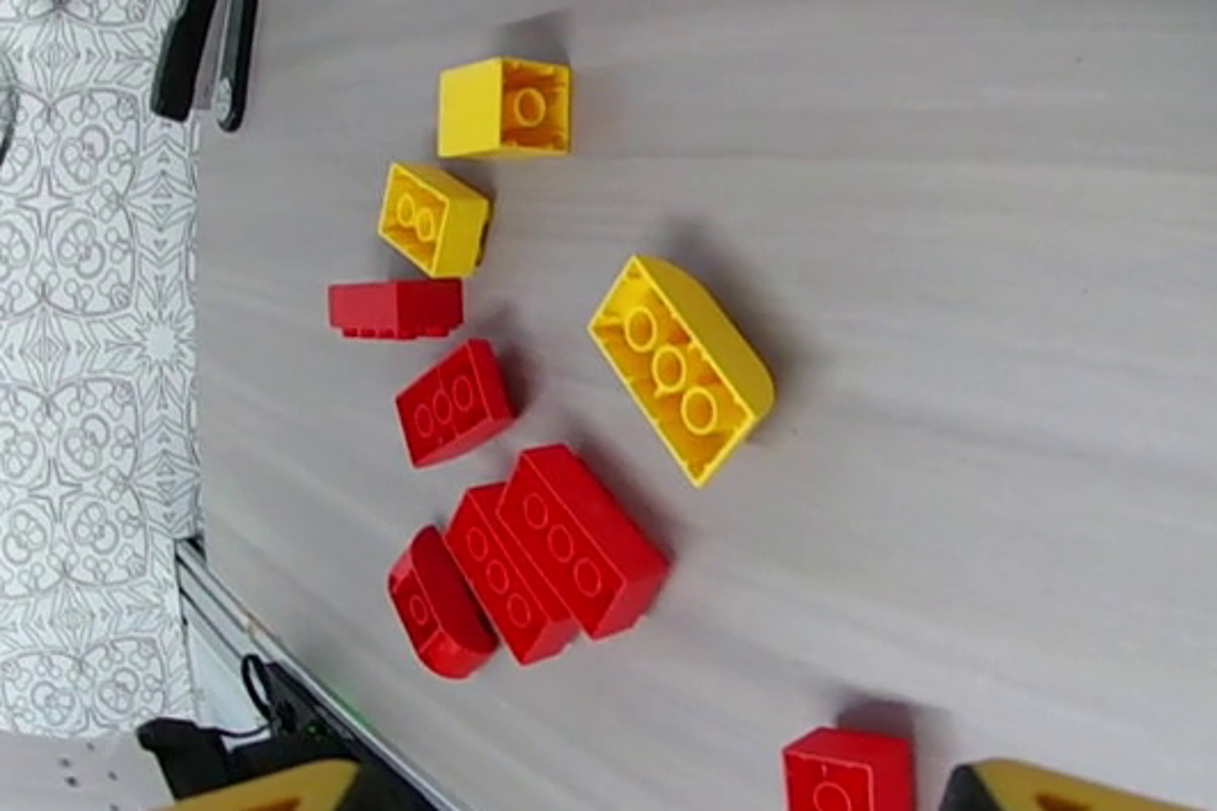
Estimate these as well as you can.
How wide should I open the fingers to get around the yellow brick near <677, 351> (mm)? That'd be about 38 mm.
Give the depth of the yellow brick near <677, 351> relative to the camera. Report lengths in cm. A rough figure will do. I'd say 28 cm.
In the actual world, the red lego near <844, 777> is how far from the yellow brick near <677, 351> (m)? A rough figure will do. 0.13 m
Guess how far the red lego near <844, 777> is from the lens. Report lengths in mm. That's 245 mm.
